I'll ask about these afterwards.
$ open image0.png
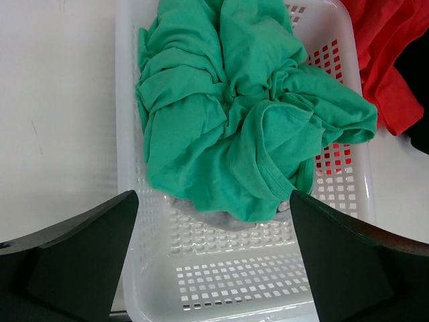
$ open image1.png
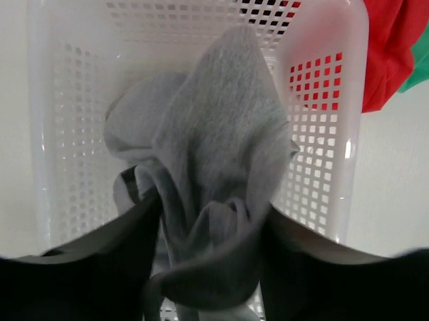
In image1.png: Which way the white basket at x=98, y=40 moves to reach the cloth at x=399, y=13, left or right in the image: right.
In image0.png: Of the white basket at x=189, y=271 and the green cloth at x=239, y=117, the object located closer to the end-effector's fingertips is the green cloth.
